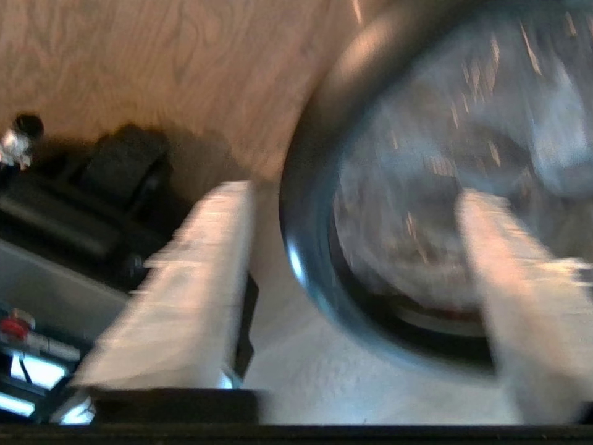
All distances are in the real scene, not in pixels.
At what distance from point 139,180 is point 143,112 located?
103 millimetres

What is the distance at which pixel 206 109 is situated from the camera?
488 millimetres

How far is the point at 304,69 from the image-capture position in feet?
1.441

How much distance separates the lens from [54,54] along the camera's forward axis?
480 millimetres

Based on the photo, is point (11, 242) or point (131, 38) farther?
point (131, 38)

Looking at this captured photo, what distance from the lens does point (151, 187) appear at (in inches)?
18.48

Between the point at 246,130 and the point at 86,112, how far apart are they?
0.673ft

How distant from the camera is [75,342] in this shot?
40.9 cm

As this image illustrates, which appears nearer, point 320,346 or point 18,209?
point 18,209

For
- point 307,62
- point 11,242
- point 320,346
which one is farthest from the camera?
point 320,346

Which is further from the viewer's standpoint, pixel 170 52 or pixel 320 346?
pixel 320 346

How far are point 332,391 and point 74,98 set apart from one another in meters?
0.681

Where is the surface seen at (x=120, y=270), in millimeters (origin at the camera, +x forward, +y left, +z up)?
(362, 155, -42)

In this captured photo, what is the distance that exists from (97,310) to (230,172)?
0.239 m

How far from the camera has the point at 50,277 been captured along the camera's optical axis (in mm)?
350

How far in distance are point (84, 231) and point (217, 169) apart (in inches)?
8.15

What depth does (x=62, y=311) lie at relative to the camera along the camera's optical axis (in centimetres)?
37.8

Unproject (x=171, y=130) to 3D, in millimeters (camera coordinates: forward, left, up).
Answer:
(513, 156, 115)

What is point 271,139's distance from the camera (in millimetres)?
497

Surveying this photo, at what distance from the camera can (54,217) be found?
1.172 ft

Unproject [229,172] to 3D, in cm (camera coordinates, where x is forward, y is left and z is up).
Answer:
(53.5, 8.8, 6.5)

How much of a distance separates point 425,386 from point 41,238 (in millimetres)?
709

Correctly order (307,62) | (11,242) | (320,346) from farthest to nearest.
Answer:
1. (320,346)
2. (307,62)
3. (11,242)
